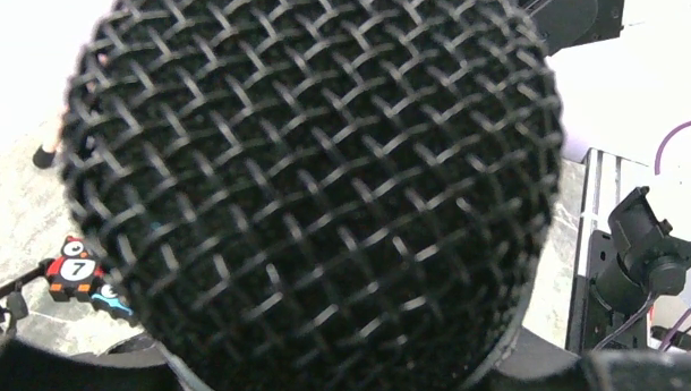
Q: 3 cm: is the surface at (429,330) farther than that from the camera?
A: yep
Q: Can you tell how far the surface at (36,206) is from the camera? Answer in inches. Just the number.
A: 22.5
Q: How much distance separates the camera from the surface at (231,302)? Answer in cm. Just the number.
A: 5.5
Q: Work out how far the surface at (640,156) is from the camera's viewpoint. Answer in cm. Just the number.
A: 73.8
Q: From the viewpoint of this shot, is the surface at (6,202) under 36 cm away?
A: nope
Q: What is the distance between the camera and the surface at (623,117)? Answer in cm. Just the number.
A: 70.3
